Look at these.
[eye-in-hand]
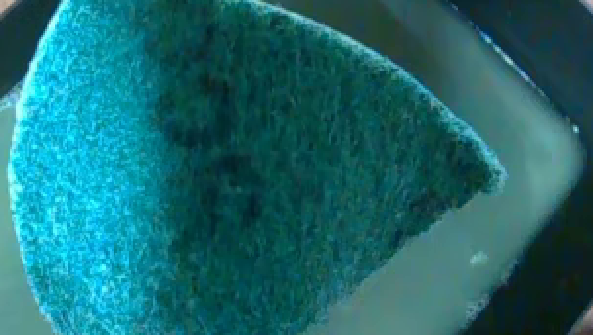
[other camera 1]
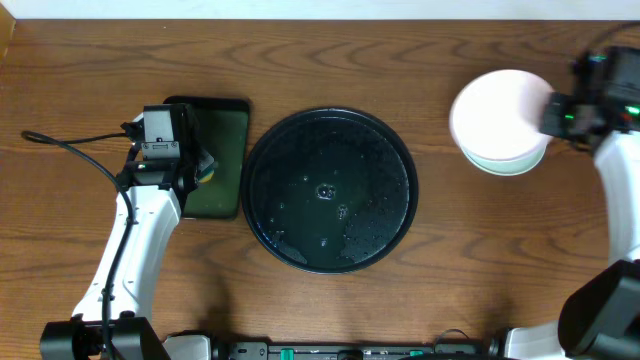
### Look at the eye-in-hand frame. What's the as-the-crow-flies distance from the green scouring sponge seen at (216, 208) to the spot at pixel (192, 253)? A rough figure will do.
6 millimeters.

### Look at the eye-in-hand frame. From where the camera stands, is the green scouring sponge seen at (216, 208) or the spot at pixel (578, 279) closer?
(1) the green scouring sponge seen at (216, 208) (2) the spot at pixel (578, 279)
(1)

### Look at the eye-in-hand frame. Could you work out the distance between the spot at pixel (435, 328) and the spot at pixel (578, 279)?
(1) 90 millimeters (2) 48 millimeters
(2)

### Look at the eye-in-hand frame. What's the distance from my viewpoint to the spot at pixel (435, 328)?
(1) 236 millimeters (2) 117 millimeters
(1)

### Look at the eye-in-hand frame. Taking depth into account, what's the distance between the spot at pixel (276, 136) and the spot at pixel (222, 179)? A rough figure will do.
9 millimeters.

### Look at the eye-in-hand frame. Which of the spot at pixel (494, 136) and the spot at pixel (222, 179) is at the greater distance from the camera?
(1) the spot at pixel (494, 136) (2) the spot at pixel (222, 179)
(1)

